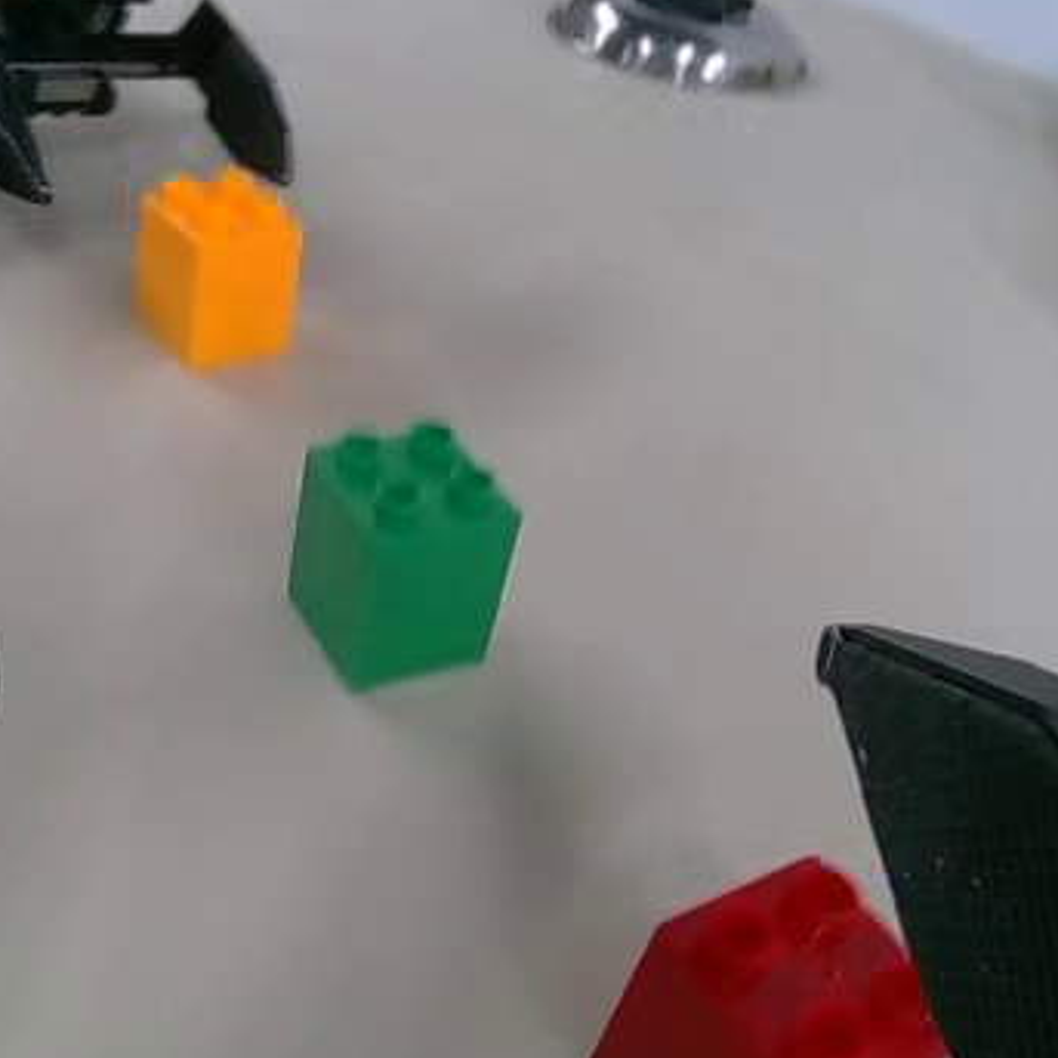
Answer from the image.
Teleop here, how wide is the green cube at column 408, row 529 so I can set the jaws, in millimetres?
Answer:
That'd be about 43 millimetres.
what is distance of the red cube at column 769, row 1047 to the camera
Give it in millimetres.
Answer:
Roughly 147 millimetres.
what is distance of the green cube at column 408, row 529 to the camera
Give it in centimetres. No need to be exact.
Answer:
Depth: 22 centimetres.
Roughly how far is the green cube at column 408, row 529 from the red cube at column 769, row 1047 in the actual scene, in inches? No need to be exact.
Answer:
Approximately 4 inches.
